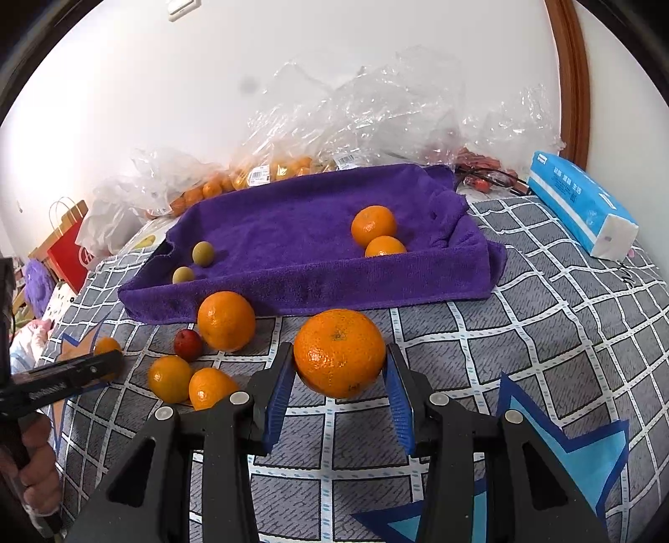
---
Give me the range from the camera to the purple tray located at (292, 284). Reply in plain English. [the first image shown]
The purple tray located at (292, 284) appears at a camera distance of 6.8 inches.
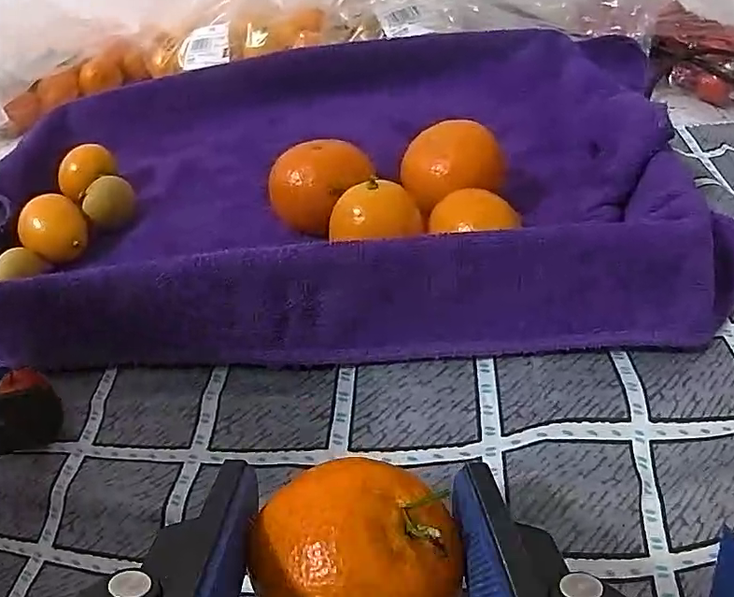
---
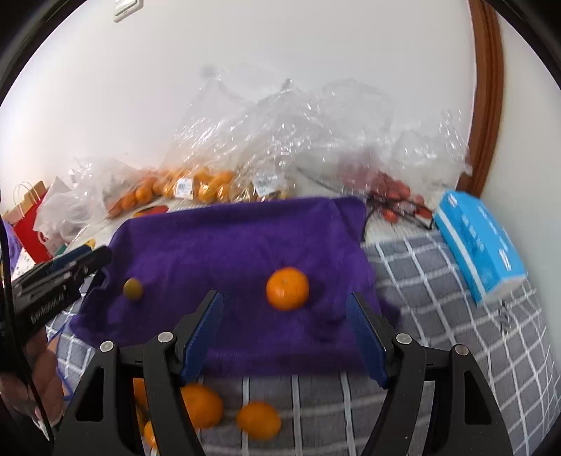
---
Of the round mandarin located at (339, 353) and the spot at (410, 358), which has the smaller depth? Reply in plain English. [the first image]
Looking at the round mandarin located at (339, 353) and the spot at (410, 358), what sits nearer the lens is the round mandarin located at (339, 353).
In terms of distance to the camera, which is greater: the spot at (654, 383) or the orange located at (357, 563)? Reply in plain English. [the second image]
Given the spot at (654, 383) and the orange located at (357, 563), the farther one from the lens is the spot at (654, 383).
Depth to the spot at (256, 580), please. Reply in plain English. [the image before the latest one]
Along the camera's viewing axis, the spot at (256, 580) is 3.8 inches out.
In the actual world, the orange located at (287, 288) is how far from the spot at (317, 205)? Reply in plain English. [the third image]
The orange located at (287, 288) and the spot at (317, 205) sit about 5.6 inches from each other.
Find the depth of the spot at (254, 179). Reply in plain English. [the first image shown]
The spot at (254, 179) appears at a camera distance of 16.2 inches.
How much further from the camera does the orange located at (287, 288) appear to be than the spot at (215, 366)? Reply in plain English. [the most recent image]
Subtracting the depth of the spot at (215, 366) from that of the orange located at (287, 288) gives 1.7 inches.
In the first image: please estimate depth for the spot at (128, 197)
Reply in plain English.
The z-distance from the camera to the spot at (128, 197) is 13.0 inches.
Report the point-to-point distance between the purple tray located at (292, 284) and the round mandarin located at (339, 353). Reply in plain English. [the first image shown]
Going straight from the purple tray located at (292, 284) to the round mandarin located at (339, 353) covers 3.4 inches.
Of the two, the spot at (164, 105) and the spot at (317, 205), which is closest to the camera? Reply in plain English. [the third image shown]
In the comparison between the spot at (164, 105) and the spot at (317, 205), the closer to the camera is the spot at (317, 205).
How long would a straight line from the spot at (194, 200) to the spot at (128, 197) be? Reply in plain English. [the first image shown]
A string stretched from the spot at (194, 200) to the spot at (128, 197) would measure 5.5 inches.
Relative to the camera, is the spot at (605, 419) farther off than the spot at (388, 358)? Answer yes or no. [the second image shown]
no
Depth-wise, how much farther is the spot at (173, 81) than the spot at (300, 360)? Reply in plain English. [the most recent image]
The spot at (173, 81) is more remote from the camera than the spot at (300, 360) by 6.4 inches.
